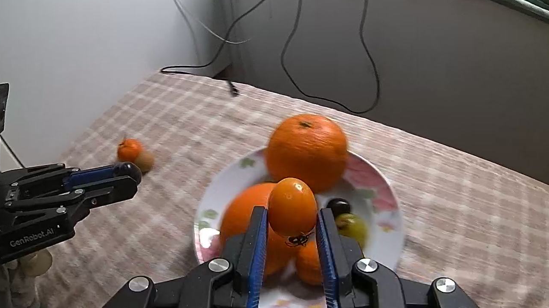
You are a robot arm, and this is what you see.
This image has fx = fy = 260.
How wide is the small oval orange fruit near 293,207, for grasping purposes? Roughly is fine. 23 millimetres
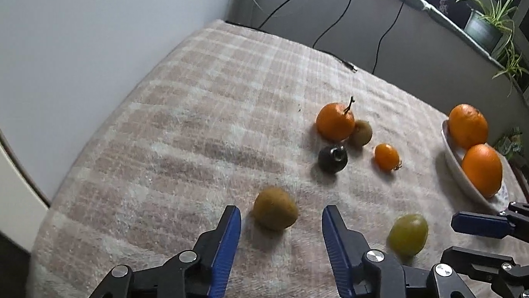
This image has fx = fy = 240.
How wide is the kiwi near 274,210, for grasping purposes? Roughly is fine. 25 millimetres
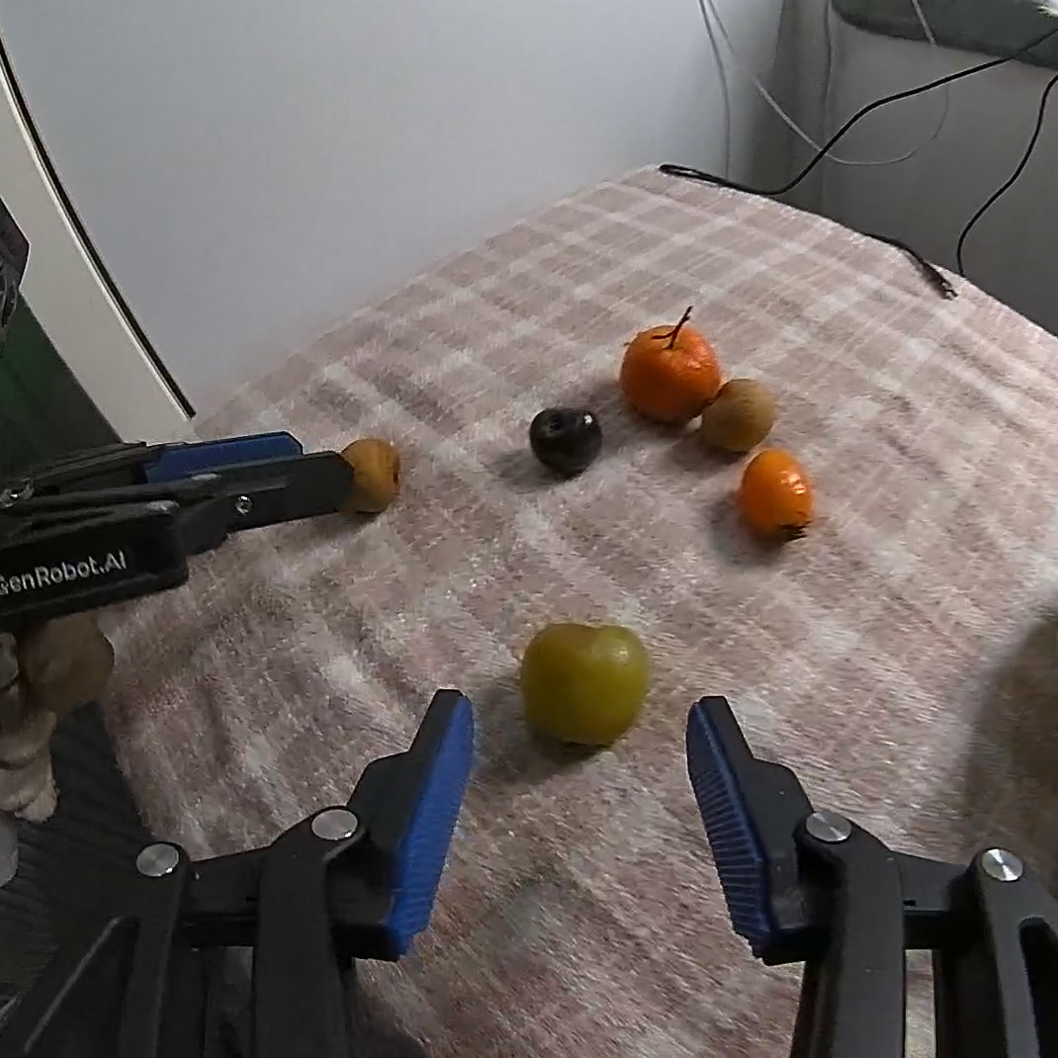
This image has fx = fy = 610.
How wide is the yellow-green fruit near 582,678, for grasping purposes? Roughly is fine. 32 millimetres
